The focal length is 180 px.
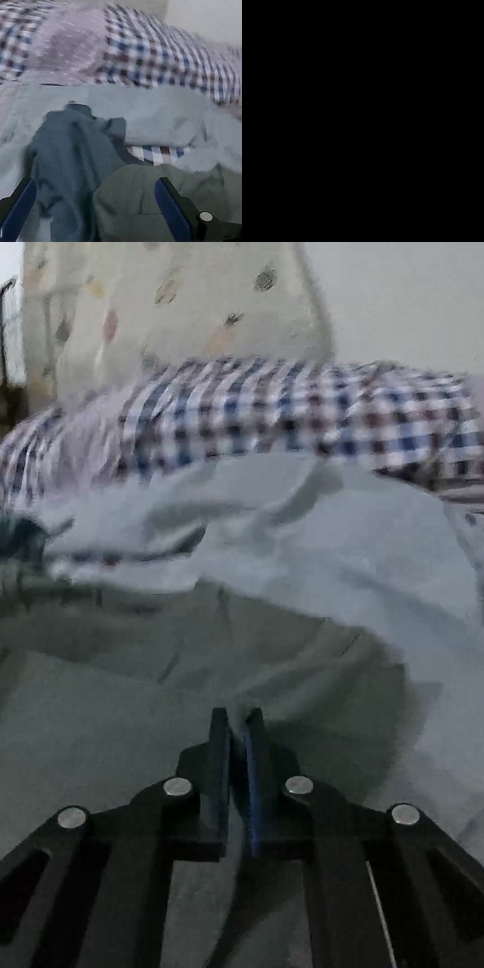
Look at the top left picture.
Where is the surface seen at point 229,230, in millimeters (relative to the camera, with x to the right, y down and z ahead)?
(54, 50, 62)

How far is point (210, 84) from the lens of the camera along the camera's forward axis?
657mm

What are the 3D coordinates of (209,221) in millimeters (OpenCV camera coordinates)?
(42, 44, 66)

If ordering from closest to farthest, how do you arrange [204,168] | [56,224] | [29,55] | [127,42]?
[56,224], [204,168], [29,55], [127,42]

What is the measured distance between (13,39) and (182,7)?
3.032 feet

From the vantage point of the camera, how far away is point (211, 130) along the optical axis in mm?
504

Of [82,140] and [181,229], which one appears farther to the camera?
[82,140]

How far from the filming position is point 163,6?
864 mm

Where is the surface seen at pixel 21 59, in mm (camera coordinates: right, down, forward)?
(-292, -190, 459)

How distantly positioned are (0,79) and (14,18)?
215 mm

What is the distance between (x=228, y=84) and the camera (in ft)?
2.22

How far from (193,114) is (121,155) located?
1.009 ft

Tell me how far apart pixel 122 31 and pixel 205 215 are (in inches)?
22.69

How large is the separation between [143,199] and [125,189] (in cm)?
2.4

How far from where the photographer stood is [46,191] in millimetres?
197

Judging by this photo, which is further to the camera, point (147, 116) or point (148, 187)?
point (147, 116)

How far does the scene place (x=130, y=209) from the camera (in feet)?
0.55

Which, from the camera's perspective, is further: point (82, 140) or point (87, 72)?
point (87, 72)

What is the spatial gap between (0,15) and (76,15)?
253 mm

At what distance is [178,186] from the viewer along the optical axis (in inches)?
9.76

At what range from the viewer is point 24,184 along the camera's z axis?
0.283ft

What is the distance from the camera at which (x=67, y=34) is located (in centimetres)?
47.2

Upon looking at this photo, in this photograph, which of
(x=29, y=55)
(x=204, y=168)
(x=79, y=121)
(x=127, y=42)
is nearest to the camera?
(x=79, y=121)
